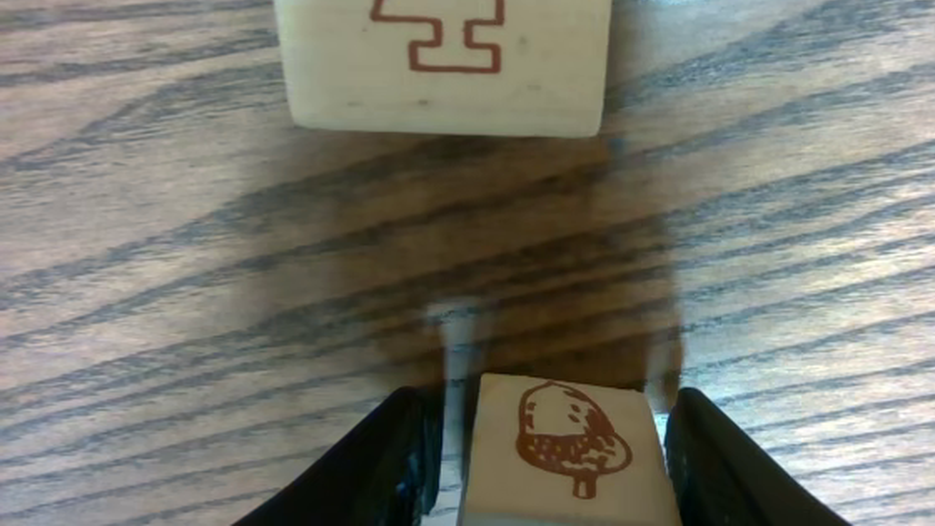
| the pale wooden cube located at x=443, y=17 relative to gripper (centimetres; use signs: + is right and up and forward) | (-0.7, +6.8, -1.8) |
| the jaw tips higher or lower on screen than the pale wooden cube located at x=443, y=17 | lower |
